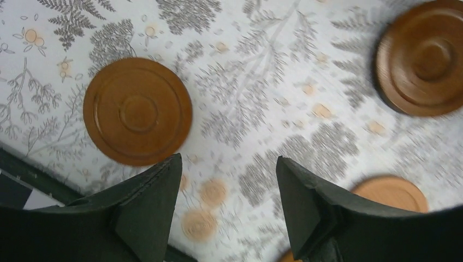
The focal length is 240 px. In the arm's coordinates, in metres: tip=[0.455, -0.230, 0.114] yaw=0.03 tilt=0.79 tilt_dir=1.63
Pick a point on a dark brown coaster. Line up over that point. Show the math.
Dark brown coaster: at (137, 103)
Going straight down, the gripper lands at: (232, 143)
Offset right in the image ~ -0.096 m
Offset up in the image ~ 0.042 m
Image right, in the arm's axes = (cos(yaw), sin(yaw)) = (cos(0.03), sin(0.03)) = (1.000, 0.030)
Image up, in the arm's axes = (-sin(yaw), cos(yaw)) = (-0.030, 1.000)
Move = offset right * image right + offset up * image up = -0.096 * (1.000, 0.030) + 0.042 * (-0.030, 1.000) = (-0.097, 0.039) m
New position = tip + move = (0.455, -0.230) + (-0.097, 0.039) = (0.358, -0.191) m
Distance to move = sqrt((-0.097)**2 + 0.039**2) = 0.105 m
Lined up already (within 0.02 m)? 0.105 >= 0.02, so no
